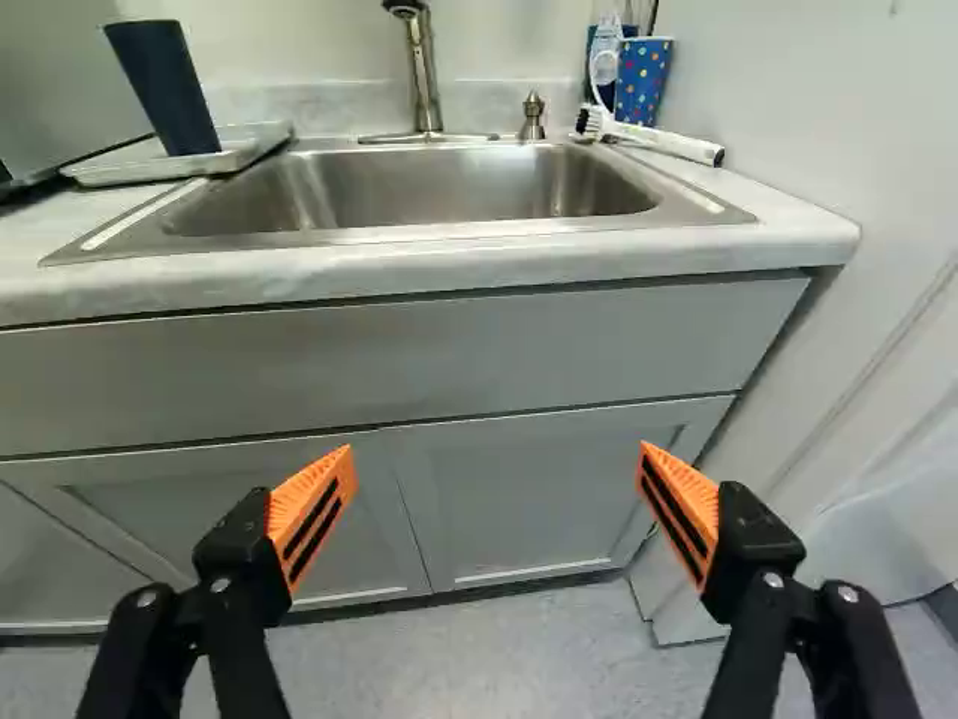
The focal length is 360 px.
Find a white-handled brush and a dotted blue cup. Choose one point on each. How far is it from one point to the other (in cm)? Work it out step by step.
White-handled brush: pixel (596, 123), depth ~ 65.0 cm
Dotted blue cup: pixel (644, 59), depth ~ 61.0 cm
Offset in the image plane ~ 11.5 cm
Depth offset = 65.0 - 61.0 = 4.0 cm
Total distance = sqrt(offset in the image plane**2 + depth offset**2) = sqrt(11.5**2 + 4.0**2) = 12.2 cm
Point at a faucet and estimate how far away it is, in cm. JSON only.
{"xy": [430, 123], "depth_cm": 65.8}
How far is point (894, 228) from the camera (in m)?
0.330
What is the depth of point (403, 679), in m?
0.739
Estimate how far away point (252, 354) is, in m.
0.340
